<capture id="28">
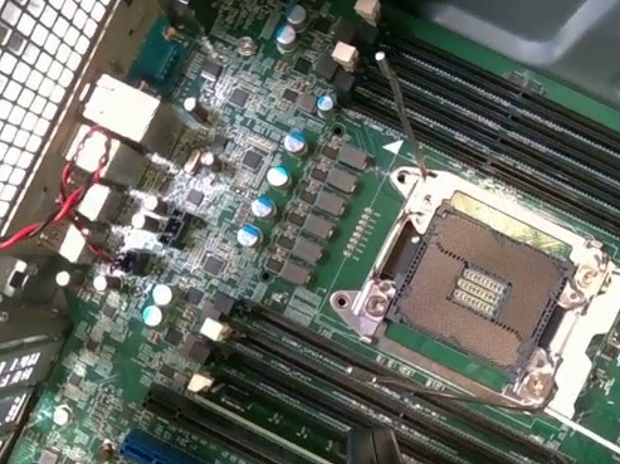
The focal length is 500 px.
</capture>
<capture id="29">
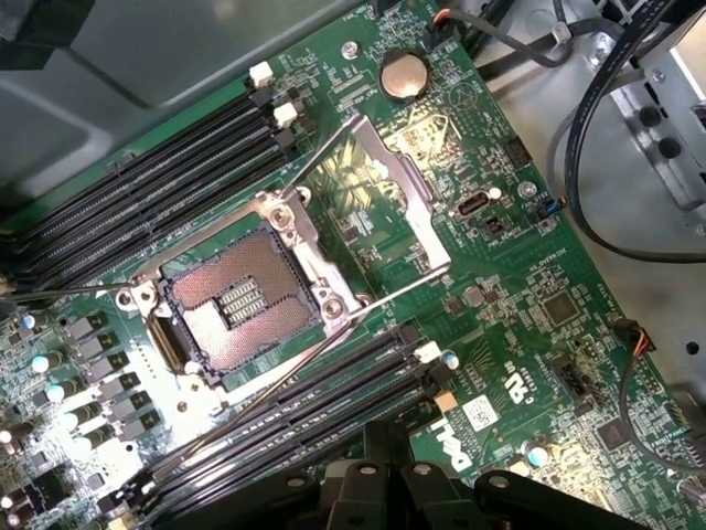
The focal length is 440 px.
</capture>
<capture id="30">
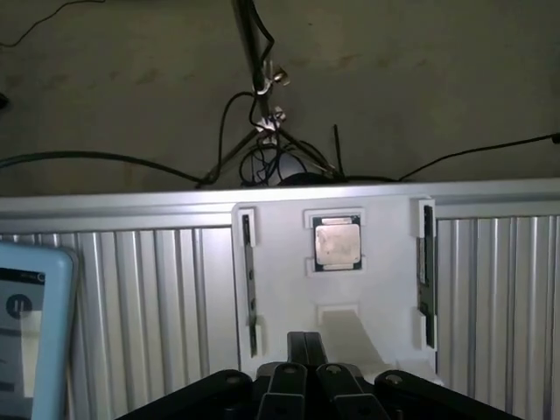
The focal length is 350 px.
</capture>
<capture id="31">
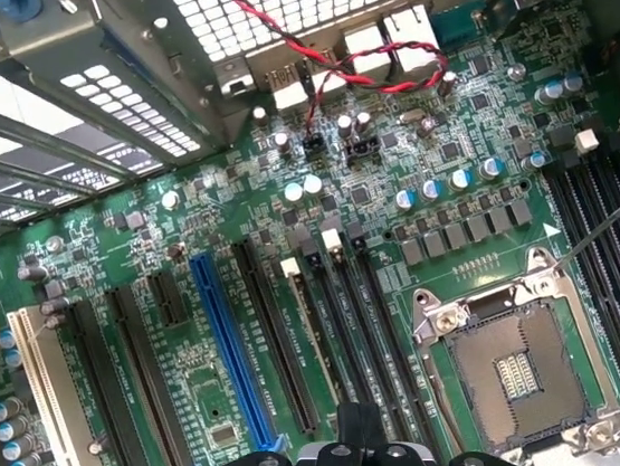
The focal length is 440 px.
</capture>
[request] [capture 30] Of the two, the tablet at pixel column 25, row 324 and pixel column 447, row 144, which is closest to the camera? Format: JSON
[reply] {"estimate": "tablet at pixel column 25, row 324"}
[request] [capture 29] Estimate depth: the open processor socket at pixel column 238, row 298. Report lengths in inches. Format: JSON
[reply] {"estimate_in": 7.7}
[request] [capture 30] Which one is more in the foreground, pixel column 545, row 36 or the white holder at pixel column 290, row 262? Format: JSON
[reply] {"estimate": "white holder at pixel column 290, row 262"}
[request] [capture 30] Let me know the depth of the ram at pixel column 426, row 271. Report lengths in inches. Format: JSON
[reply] {"estimate_in": 12.7}
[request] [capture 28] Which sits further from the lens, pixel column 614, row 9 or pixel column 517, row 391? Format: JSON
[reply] {"estimate": "pixel column 517, row 391"}
